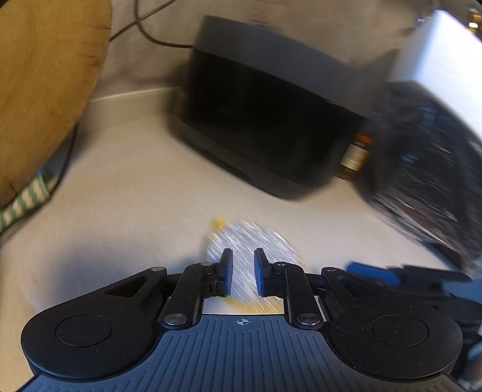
Q: Tell me: the surface at (x=269, y=284) or the tabletop at (x=120, y=211), which is nearer the camera?
A: surface at (x=269, y=284)
Q: Range to the surface at (x=341, y=62)? Measure in cm. Roughly is fine.
A: 22
Q: how much further is the surface at (x=320, y=177) than the surface at (x=305, y=59) from the cam
Measure in cm. Roughly is fine.
A: 11
Q: Which has the lower depth value, the surface at (x=325, y=44) or the surface at (x=351, y=332)?
A: surface at (x=351, y=332)
Q: What's the depth of the surface at (x=386, y=159) in this frame? Measure in cm. Roughly is fine.
A: 39
Q: What's the length of the vector from the tabletop at (x=120, y=211) to the surface at (x=305, y=59)? Measure in cm. Roughly is fine.
A: 29
